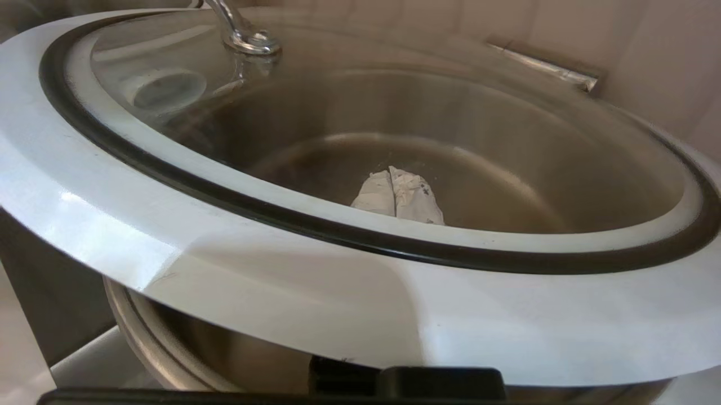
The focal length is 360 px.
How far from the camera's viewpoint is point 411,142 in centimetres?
30.8

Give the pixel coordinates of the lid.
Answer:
(225,247)
